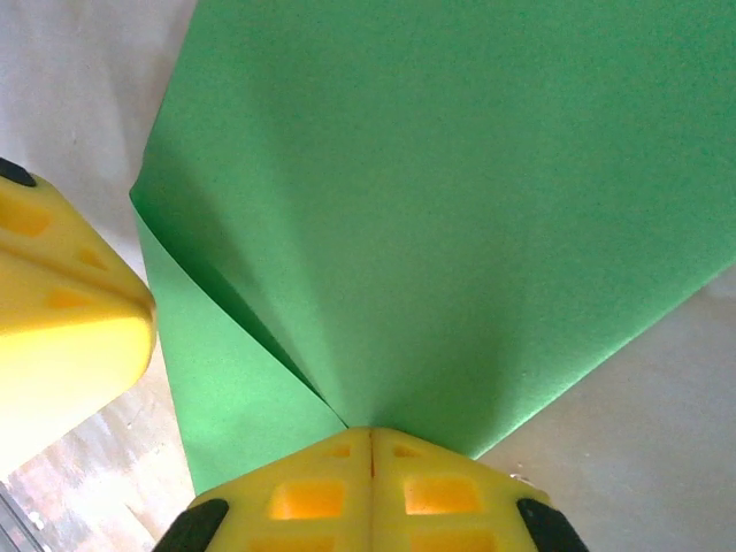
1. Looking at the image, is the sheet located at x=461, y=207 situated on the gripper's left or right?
right
